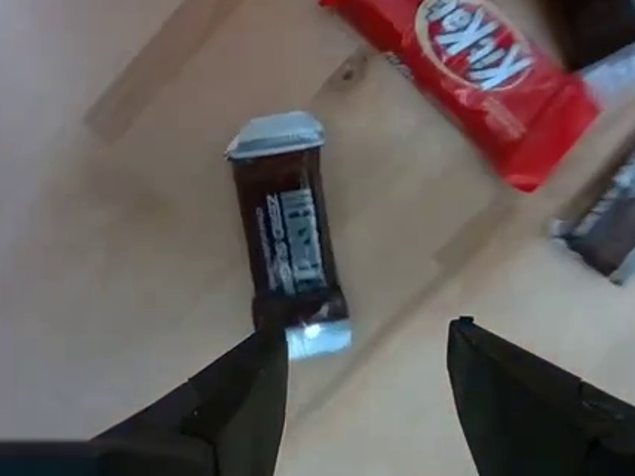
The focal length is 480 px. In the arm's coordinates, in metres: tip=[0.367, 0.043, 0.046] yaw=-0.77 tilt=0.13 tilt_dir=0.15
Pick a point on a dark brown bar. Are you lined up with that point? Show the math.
Dark brown bar: pixel (290, 252)
Where the gripper would land: (344, 274)
Gap right in the picture ≈ -0.018 m
Gap up in the picture ≈ 0.009 m
Picture right, in the arm's axes = (cos(yaw), sin(yaw)) = (cos(-0.77), sin(-0.77)) = (0.718, -0.696)
Picture up, in the arm's axes = (-sin(yaw), cos(yaw)) = (0.696, 0.718)
Move = gap right * picture right + gap up * picture up = -0.018 * (0.718, -0.696) + 0.009 * (0.696, 0.718) = (-0.007, 0.019) m
Target = tip + move = (0.367, 0.043) + (-0.007, 0.019) = (0.360, 0.062) m
Distance to move = sqrt((-0.007)^2 + 0.019^2) = 0.02025 m
Lined up (within 0.02 m)? 0.02025 >= 0.02, so no
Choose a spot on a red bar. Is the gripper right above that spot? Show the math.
Red bar: pixel (485, 67)
Where the gripper would land: (344, 274)
Gap right in the picture ≈ 0.039 m
Gap up in the picture ≈ 0.064 m
Picture right, in the arm's axes = (cos(yaw), sin(yaw)) = (cos(-0.77), sin(-0.77)) = (0.718, -0.696)
Picture up, in the arm's axes = (-sin(yaw), cos(yaw)) = (0.696, 0.718)
Move = gap right * picture right + gap up * picture up = 0.039 * (0.718, -0.696) + 0.064 * (0.696, 0.718) = (0.073, 0.019) m
Target = tip + move = (0.367, 0.043) + (0.073, 0.019) = (0.440, 0.062) m
Distance to move = sqrt(0.073^2 + 0.019^2) = 0.075 m
Lined up (within 0.02 m)? 0.075 >= 0.02, so no
